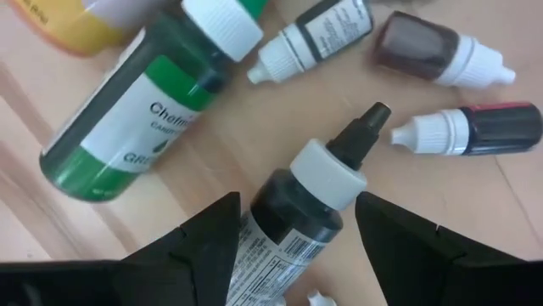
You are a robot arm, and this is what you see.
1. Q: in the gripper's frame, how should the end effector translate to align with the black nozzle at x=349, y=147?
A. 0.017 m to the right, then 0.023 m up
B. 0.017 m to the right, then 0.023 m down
A
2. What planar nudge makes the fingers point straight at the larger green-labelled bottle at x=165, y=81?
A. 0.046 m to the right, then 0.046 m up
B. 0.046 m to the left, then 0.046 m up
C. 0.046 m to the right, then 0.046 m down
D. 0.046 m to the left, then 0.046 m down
B
